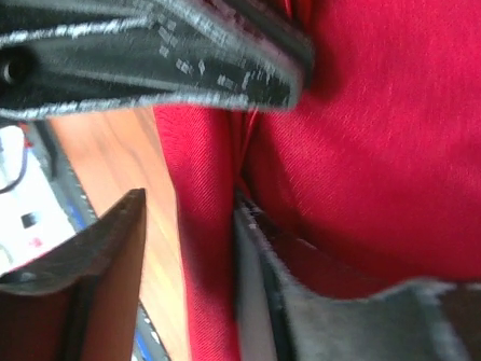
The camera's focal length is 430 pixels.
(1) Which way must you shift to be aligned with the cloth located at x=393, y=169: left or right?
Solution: Right.
